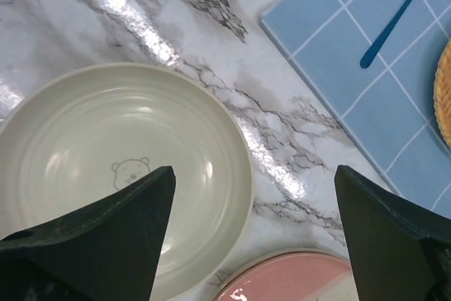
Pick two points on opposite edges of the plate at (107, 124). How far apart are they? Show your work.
Real span ≈ 19.4 cm
Edge pixels: (8, 119), (244, 223)
Span in pixels = √((244 − 8)² + (223 − 119)²) = 258 px
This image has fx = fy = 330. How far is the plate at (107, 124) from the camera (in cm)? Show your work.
Depth = focal length × real span ÷ span in pixels = 330 × 19.4 ÷ 258 = 24.8 cm
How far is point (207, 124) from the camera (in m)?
0.291
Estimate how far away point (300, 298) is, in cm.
33.1
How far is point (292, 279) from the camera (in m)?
0.327
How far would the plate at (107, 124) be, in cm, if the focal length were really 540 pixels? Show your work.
Depth = focal length × real span ÷ span in pixels = 540 × 19.4 ÷ 258 = 40.6 cm
